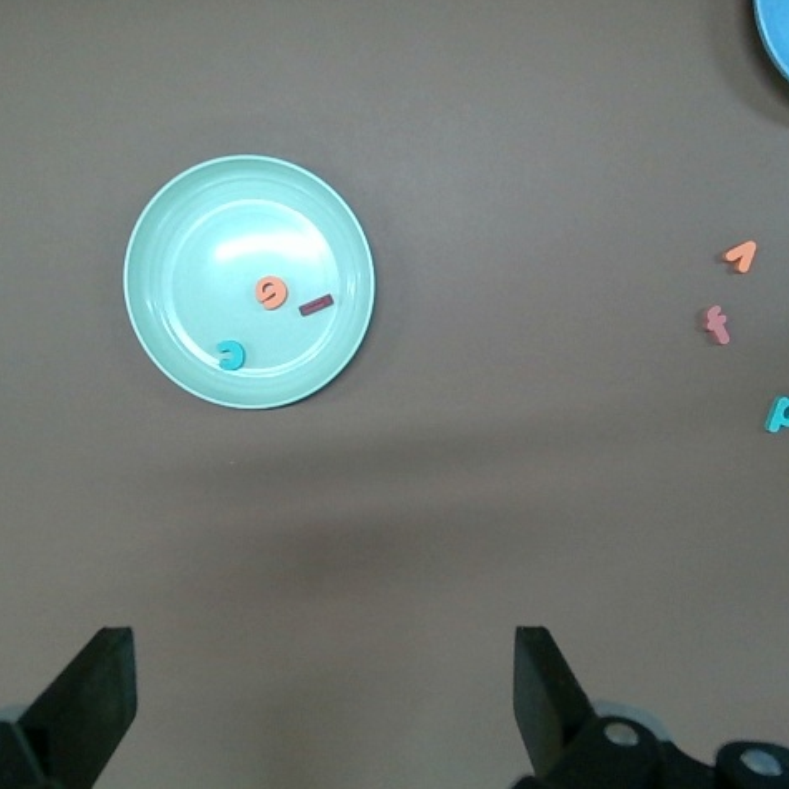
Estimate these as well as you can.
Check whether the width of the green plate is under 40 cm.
yes
